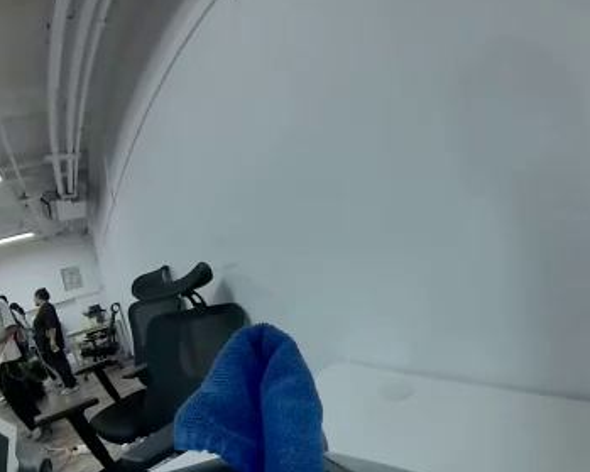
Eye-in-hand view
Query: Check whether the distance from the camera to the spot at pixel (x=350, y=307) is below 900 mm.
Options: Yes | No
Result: Yes
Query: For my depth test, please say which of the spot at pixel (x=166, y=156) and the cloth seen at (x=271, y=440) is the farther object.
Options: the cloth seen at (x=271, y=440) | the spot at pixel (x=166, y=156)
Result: the spot at pixel (x=166, y=156)
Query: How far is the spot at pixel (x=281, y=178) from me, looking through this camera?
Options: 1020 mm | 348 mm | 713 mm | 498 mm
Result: 713 mm
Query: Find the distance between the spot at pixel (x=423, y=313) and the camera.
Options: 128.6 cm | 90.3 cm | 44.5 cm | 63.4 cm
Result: 44.5 cm
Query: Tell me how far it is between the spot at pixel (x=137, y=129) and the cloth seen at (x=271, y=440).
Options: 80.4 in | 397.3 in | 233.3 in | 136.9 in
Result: 80.4 in
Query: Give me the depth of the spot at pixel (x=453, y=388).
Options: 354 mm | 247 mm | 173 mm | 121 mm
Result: 354 mm
